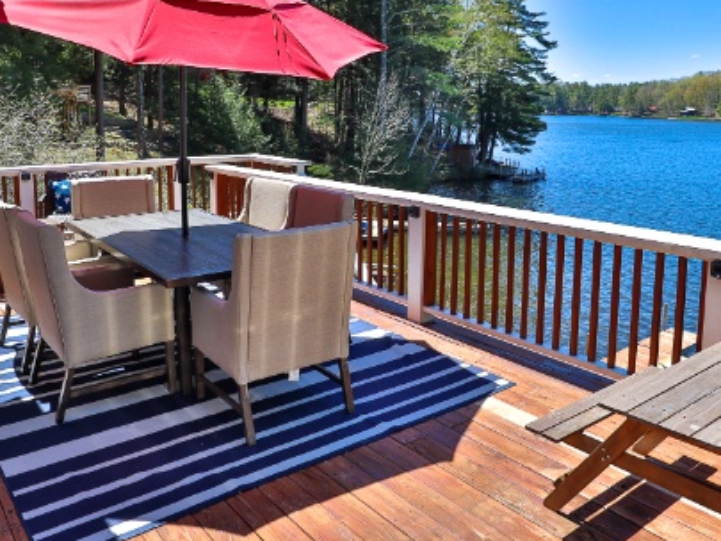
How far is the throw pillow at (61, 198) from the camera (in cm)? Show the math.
Endpoints: (60, 179), (61, 214)
True span ≈ 30.6 cm
Span in pixels = √((61 - 60)² + (214 - 179)²) = 35 px
Focal length ≈ 620 px
Depth = focal length · true span / span in pixels = 620 · 30.6 / 35 = 542.1 cm
